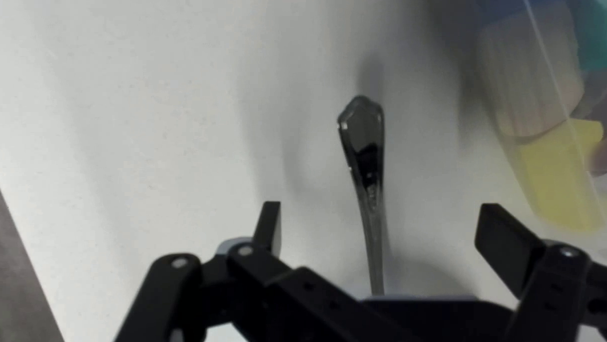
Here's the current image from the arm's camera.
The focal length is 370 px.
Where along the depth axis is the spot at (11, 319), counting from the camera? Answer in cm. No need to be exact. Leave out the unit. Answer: 99
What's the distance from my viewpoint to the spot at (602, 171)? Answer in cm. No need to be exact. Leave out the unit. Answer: 23
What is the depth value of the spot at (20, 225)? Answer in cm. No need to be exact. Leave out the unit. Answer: 16
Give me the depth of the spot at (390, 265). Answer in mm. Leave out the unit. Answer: 220
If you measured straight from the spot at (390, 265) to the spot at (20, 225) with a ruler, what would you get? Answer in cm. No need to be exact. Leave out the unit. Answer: 19
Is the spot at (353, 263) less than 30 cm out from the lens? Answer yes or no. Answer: Yes.
